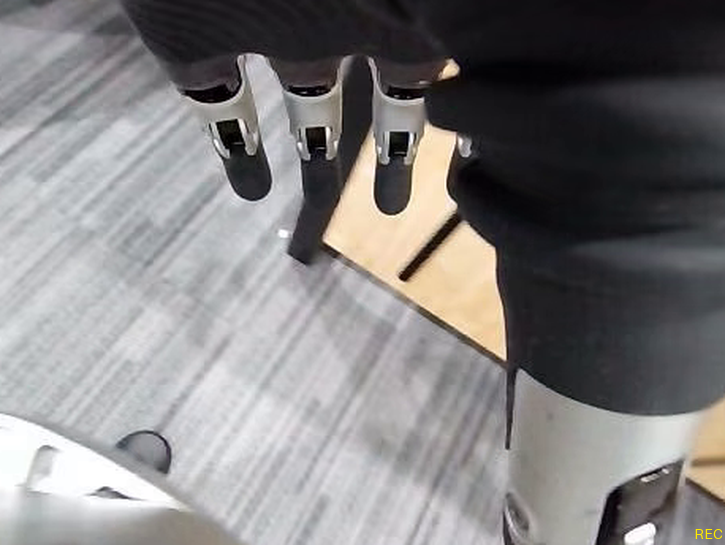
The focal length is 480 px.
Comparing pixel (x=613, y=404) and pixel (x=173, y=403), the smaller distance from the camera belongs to pixel (x=613, y=404).
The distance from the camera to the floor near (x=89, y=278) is 24 inches.
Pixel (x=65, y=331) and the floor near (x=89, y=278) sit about 3 inches from each other.
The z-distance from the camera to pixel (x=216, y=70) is 5 inches.
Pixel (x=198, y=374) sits 23 inches from the camera.
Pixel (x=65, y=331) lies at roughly 23 inches from the camera.
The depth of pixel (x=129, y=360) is 23 inches.
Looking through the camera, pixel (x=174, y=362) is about 23 inches away.
